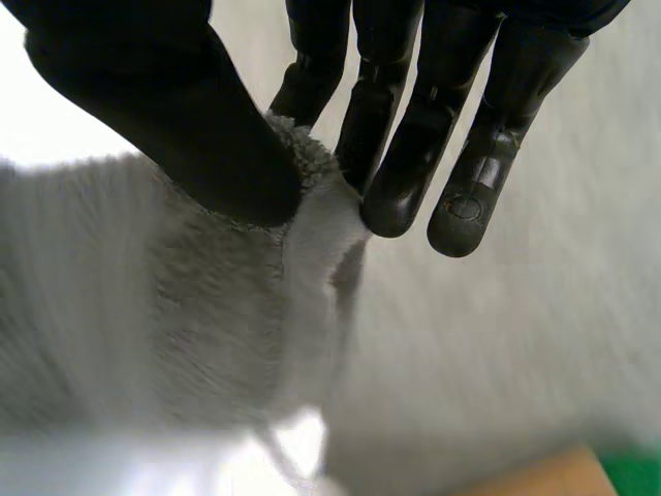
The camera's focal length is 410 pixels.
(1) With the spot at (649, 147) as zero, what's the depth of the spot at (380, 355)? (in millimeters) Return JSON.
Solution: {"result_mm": 159}
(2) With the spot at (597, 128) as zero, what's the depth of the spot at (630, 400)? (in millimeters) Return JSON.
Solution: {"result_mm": 122}
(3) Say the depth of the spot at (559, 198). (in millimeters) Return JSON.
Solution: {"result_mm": 598}
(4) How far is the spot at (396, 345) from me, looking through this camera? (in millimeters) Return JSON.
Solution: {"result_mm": 690}
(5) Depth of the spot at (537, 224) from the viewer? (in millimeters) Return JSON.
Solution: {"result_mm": 619}
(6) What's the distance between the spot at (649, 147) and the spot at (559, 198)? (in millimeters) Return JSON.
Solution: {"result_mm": 123}
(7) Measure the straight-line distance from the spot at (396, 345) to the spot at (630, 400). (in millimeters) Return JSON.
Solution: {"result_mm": 402}
